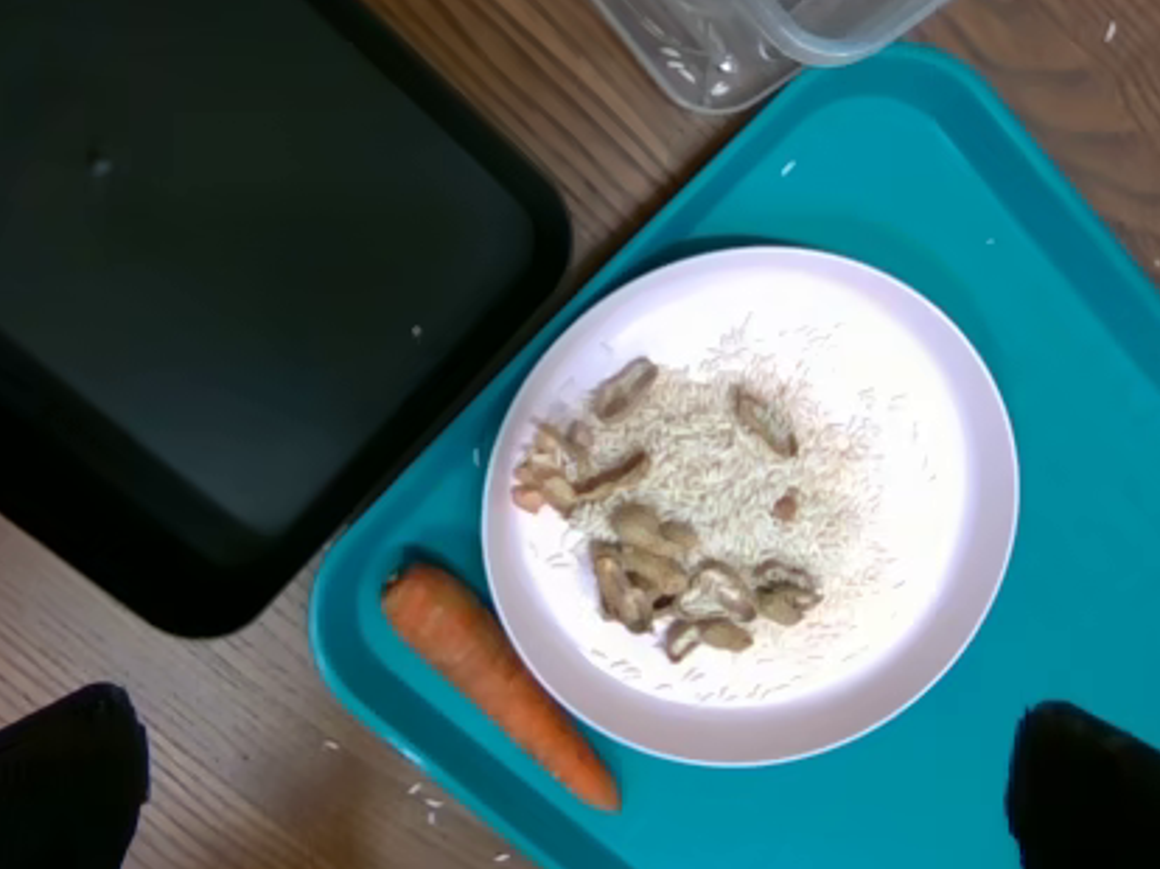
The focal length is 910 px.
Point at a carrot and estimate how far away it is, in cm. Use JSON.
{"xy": [438, 612], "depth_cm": 30.2}
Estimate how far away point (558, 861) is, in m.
0.344
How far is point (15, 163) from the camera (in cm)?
28.8
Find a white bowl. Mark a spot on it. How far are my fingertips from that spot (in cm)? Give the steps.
Where the fingertips would meet: at (570, 737), depth ≈ 9.5 cm
White bowl: at (780, 295), depth ≈ 31.0 cm
Forward = object depth − fingertip depth = 31.0 − 9.5 = 21.5 cm
Right of the fingertips ≈ 6.9 cm
Down from the fingertips ≈ -7.4 cm
Total distance = √(forward² + right² + down²) = √(21.5² + 6.9² + (-7.4)²) = 23.8 cm
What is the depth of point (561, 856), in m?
0.346
